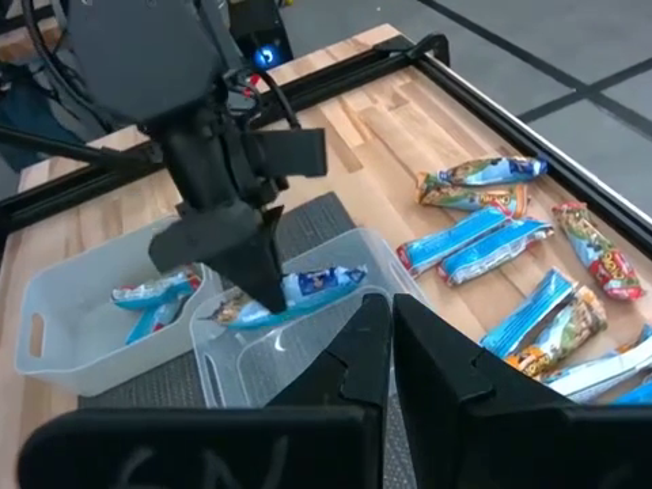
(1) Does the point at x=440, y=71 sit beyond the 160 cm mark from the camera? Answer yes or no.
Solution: No.
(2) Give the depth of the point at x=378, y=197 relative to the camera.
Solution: About 57.5 cm.
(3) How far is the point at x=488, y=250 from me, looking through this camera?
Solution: About 45.2 cm.
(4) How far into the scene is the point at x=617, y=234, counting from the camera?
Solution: About 44.6 cm.
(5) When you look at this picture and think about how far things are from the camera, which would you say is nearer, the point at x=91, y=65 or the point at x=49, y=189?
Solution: The point at x=91, y=65.
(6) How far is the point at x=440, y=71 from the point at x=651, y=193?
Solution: About 123.3 cm.
